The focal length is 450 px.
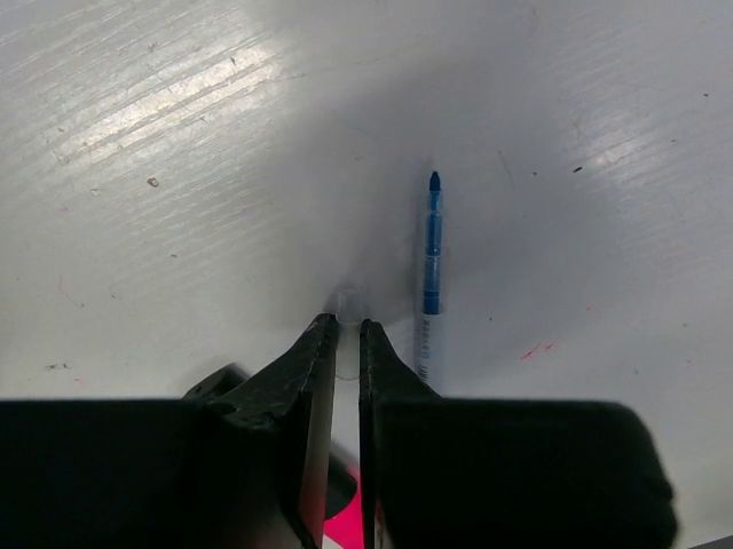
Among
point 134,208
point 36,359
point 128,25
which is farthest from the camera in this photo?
point 36,359

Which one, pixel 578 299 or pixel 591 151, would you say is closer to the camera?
pixel 591 151

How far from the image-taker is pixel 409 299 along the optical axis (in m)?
0.149

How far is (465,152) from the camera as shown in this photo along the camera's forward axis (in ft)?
0.420

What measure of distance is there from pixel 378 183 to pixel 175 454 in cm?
10.7

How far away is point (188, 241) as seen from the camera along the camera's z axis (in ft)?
0.439

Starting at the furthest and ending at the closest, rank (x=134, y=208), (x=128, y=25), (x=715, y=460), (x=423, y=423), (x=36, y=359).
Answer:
(x=715, y=460) > (x=36, y=359) > (x=134, y=208) > (x=128, y=25) > (x=423, y=423)

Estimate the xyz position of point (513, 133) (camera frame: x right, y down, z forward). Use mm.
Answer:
(42, -41, 126)

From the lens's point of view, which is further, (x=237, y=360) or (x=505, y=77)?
(x=237, y=360)

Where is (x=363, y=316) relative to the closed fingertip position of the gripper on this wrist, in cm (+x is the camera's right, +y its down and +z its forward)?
(0.5, -0.4, 0.2)

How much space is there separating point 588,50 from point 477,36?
3.1cm

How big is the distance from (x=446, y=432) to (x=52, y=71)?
13.0 centimetres

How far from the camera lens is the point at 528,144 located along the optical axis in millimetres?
128

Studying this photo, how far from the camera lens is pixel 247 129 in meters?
0.120

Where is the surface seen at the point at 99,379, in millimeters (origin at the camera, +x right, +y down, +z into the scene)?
(-93, 35, 155)

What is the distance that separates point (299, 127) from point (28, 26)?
0.066 m

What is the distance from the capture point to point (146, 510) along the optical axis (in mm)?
30

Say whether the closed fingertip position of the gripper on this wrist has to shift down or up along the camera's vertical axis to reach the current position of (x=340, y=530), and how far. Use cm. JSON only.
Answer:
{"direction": "down", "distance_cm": 8.4}

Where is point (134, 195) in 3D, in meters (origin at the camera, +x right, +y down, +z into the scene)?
(-0.065, -0.024, 0.126)

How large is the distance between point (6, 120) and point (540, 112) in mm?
141

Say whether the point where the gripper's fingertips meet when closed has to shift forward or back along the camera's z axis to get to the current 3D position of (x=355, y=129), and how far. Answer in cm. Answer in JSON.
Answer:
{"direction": "back", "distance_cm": 2.7}

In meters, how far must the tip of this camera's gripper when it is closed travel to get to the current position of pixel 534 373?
0.075

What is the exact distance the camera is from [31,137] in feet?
0.382

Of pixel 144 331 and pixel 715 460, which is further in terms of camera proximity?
pixel 715 460

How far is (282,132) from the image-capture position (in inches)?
4.77

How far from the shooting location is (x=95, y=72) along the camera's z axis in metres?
0.111

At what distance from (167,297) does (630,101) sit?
149 millimetres
